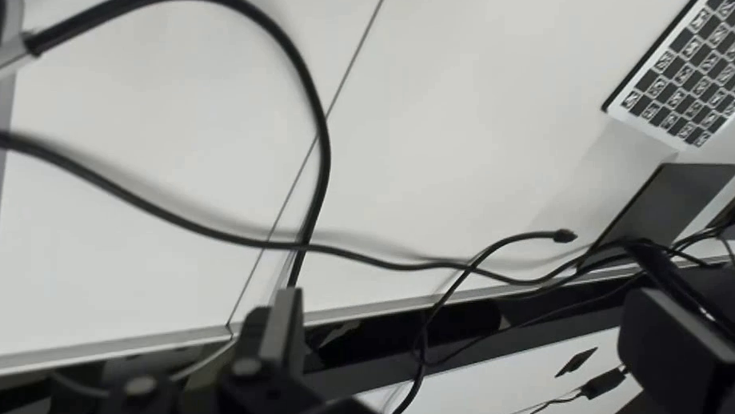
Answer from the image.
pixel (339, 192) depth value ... 17.4 inches
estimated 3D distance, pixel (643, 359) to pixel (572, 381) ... 51.9 inches
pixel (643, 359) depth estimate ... 5.9 inches
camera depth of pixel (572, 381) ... 53.2 inches
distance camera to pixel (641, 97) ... 22.4 inches
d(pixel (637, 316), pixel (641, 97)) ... 18.7 inches
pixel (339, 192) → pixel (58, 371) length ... 9.9 inches
